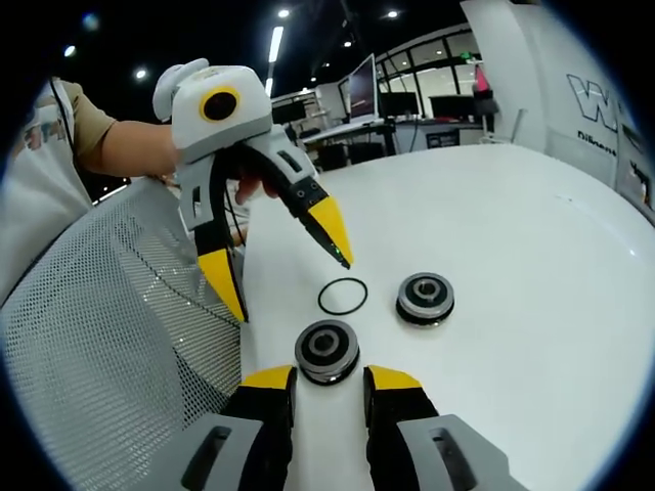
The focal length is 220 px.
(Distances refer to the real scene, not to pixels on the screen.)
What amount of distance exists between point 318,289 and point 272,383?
0.116 meters

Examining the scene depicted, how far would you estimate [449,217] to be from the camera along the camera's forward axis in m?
0.244

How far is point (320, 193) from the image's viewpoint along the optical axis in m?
0.141

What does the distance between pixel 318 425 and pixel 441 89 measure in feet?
11.916

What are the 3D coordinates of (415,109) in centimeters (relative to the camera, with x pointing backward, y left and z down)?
(-181.5, -92.5, -163.3)

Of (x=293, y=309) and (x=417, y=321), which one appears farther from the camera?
(x=293, y=309)

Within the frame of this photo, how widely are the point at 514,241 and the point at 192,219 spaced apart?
304 millimetres

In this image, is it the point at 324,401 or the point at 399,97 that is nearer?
the point at 324,401

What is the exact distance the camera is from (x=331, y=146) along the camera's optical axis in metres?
2.525

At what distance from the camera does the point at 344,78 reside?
10.115 ft

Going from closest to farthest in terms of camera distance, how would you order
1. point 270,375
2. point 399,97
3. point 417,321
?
point 270,375 → point 417,321 → point 399,97

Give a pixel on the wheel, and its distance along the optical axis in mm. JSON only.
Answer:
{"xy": [329, 351], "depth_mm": 123}

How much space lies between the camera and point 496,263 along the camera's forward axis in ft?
0.538

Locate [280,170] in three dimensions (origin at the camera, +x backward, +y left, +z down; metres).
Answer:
(-0.141, 0.034, -0.063)

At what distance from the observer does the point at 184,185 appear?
0.125 meters

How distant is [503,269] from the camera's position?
0.513ft

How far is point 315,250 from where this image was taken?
0.822 ft

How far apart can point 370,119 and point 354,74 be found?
295 millimetres
